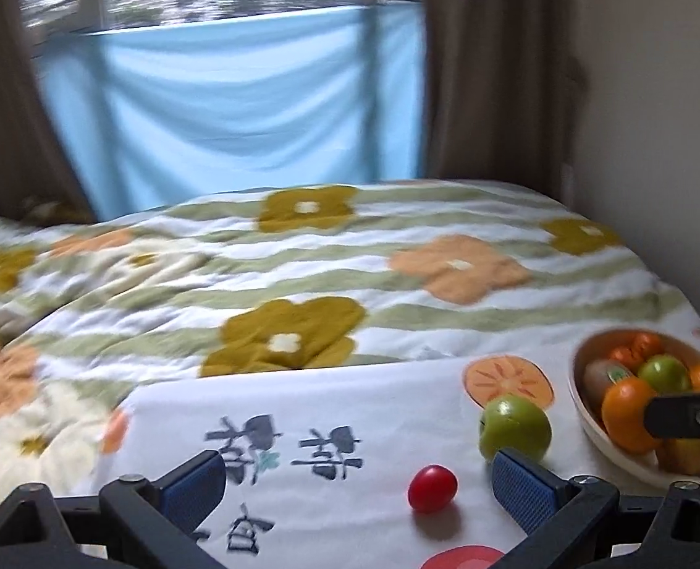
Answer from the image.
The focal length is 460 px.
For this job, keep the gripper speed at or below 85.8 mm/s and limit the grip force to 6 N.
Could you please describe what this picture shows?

A gripper with two dark fingers is over a white cloth with dark brush-style characters, where a green apple and a small red round item sit near a bowl of fruit, with a flowered, striped bedspread and a blue cloth over a window behind.

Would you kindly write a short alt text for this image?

Fruit on a white printed cloth in front of a robot gripper, with a floral bedspread behind.

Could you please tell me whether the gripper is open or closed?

It is open.

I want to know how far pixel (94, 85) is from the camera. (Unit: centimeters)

The range from the camera to pixel (94, 85) is 132.3 centimeters.

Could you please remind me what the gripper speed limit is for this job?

The gripper speed limit is 85.8 mm/s.

